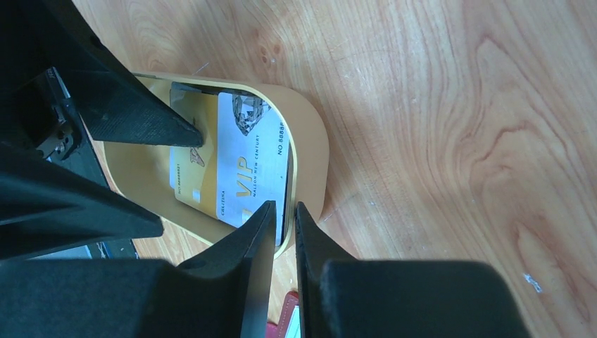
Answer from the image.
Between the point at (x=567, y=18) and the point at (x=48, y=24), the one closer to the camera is the point at (x=567, y=18).
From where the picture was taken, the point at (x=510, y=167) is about 13.2 centimeters away.
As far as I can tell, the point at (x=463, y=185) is 14.4 centimeters from the camera.
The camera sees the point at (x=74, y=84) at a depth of 17.6 centimeters.
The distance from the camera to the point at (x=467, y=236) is 14.8 centimeters.
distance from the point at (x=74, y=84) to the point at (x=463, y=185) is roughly 22.0 centimeters
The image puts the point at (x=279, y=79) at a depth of 18.9 centimeters.
